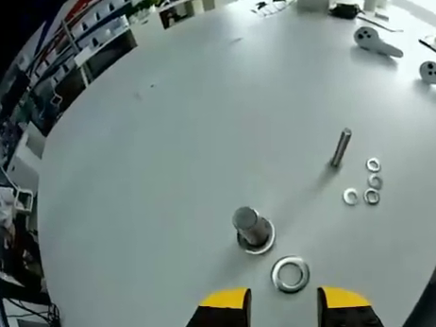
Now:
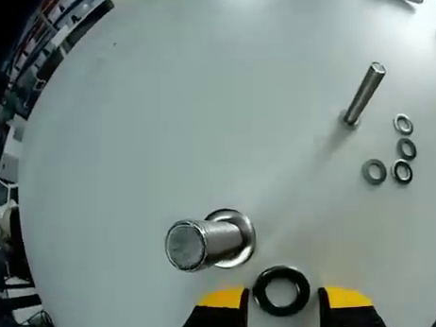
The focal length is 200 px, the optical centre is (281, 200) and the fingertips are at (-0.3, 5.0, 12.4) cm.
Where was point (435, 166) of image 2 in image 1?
[400, 195]
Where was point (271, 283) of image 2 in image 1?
[284, 268]
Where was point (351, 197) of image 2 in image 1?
[334, 216]
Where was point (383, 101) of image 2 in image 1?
[359, 149]
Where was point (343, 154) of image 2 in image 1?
[330, 186]
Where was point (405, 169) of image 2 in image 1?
[374, 195]
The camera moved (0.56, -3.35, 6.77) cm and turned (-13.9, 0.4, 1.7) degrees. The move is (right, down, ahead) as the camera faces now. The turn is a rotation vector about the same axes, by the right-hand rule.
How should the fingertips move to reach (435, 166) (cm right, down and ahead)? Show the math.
Match in image 1: (400, 195)
Lens distortion: too large to triangulate
Estimated depth ≈ 13.1 cm
Right of the camera ≈ 13.1 cm
Down from the camera ≈ -2.8 cm
From the fingertips = (right, down, depth) - fingertips = (13.1, -2.8, 13.1) - (-0.3, 5.0, 12.4) = (13.4, -7.8, 0.7) cm
Would closing now pinch that exact spot? no
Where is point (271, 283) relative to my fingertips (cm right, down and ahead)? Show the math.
Match in image 1: (284, 268)
Lens distortion: small
With the camera's turn undone = (284, 268) rotated by (13.9, -0.4, -1.7) degrees = (284, 217)
Parallax in y = 217 - 283 = -66 px
Pixels from centre = 217 - 200 = 17 px
Depth = (focal length · move down - pixels from centre · move ahead) / parallax = (200 · (-3.35) - 17 · 6.77) / (-66) = (-670 - 115.09) / (-66) = -785.09 / (-66) = 11.9 cm
Right of the camera ≈ -0.6 cm
Down from the camera ≈ 5.2 cm
From the fingertips = (right, down, depth) - fingertips = (-0.6, 5.2, 11.9) - (-0.3, 5.0, 12.4) = (-0.3, 0.2, -0.5) cm
Would closing now pinch that exact spot? yes
